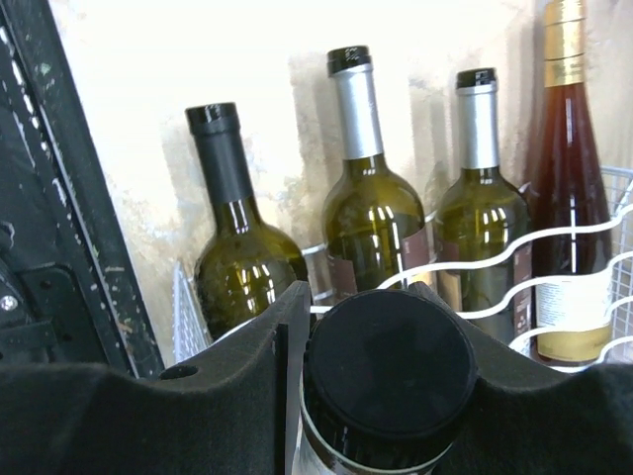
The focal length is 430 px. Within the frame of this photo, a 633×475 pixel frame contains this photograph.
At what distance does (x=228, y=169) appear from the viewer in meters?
0.26

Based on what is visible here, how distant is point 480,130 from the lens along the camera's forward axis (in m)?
0.30

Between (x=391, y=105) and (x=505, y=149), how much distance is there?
0.12 metres

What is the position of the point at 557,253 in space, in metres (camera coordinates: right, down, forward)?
(0.203, 0.014, 0.340)

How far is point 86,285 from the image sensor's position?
0.31m

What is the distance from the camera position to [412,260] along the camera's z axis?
0.28m

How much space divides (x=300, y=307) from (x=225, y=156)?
0.521ft

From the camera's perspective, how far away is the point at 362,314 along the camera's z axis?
87 mm

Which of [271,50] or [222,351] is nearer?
[222,351]

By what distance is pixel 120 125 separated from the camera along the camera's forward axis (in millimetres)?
288

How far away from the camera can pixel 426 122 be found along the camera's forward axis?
34.2 centimetres

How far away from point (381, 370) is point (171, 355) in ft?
0.98

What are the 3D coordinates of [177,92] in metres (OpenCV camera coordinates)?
(-0.089, -0.094, 0.291)

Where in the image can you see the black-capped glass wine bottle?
(390, 368)

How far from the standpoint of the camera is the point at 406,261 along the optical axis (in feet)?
0.92

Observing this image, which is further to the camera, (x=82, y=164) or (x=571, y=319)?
(x=571, y=319)

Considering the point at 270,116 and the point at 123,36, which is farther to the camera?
the point at 270,116

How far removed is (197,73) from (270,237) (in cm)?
11.8
